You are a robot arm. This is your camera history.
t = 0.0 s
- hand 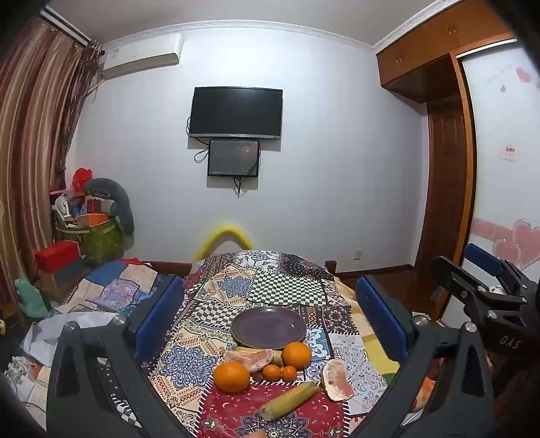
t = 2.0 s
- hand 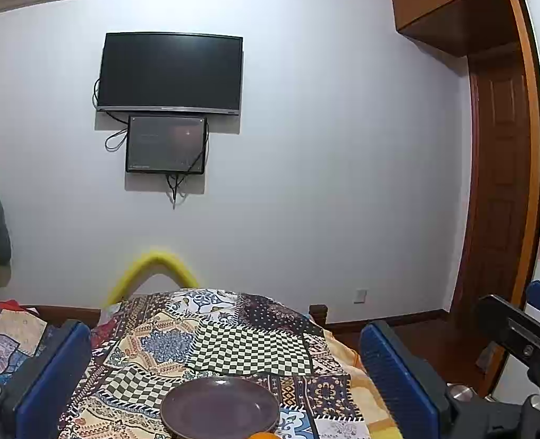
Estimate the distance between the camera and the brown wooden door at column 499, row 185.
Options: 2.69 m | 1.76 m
1.76 m
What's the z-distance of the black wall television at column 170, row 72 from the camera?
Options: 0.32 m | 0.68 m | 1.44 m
1.44 m
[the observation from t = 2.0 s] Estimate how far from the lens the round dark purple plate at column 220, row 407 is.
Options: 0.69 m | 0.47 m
0.47 m
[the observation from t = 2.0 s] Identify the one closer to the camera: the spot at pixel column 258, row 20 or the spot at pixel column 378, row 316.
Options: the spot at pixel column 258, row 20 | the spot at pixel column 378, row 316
the spot at pixel column 258, row 20
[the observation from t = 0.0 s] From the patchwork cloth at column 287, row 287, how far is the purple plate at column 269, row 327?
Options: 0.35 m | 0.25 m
0.25 m
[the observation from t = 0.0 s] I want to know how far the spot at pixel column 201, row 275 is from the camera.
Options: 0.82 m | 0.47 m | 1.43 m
0.82 m
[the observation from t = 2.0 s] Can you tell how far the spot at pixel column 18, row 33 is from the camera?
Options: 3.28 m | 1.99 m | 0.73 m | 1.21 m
1.21 m
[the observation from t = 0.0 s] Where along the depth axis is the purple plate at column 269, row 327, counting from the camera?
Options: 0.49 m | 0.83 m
0.49 m
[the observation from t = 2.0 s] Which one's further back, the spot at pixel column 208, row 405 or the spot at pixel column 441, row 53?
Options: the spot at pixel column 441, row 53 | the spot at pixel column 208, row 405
the spot at pixel column 441, row 53
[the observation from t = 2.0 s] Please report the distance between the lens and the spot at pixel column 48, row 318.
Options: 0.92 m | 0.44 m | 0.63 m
0.92 m
